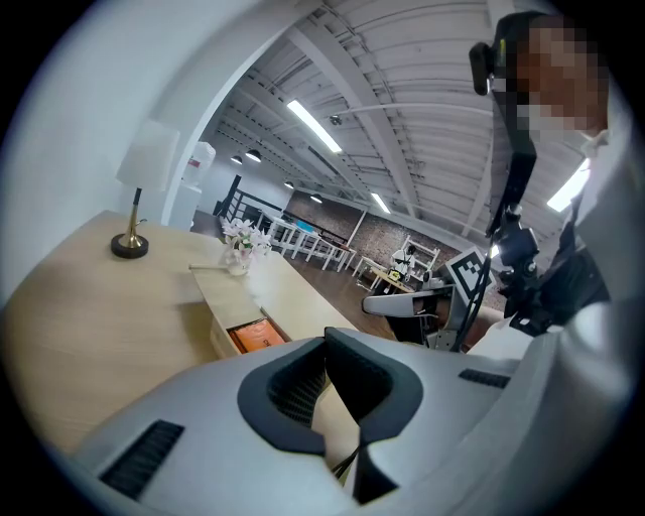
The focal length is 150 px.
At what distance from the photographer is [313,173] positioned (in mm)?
4515

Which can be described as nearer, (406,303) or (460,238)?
(406,303)

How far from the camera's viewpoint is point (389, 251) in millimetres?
4578

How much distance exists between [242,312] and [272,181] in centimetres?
541.0

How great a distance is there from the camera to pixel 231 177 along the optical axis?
4259 millimetres

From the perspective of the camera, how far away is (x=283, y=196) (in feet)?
16.06

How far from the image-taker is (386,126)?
1798 millimetres

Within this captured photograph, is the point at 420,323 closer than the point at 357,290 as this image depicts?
Yes

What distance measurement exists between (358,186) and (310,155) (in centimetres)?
167.8

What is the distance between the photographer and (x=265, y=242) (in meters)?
0.55

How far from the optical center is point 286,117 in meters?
2.35

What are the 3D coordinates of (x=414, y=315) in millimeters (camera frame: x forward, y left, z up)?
(185, -124, -82)

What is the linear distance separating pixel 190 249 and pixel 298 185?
5.03 metres

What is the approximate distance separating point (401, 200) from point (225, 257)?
4.54 m

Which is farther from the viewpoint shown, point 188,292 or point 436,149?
point 436,149

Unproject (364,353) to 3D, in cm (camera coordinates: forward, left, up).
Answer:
(7.2, -2.1, -5.1)

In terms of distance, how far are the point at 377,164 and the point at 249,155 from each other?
133.78 inches

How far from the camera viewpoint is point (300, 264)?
337.8 centimetres

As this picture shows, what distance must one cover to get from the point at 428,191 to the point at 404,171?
96.3cm

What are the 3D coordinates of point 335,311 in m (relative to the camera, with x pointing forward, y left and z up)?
(0.646, -0.046, -0.242)

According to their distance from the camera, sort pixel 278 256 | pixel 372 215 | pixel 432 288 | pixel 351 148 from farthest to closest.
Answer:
1. pixel 372 215
2. pixel 351 148
3. pixel 278 256
4. pixel 432 288

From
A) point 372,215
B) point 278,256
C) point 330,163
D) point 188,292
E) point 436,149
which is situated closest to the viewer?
point 188,292

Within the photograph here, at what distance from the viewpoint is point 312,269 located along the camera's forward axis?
11.382 feet
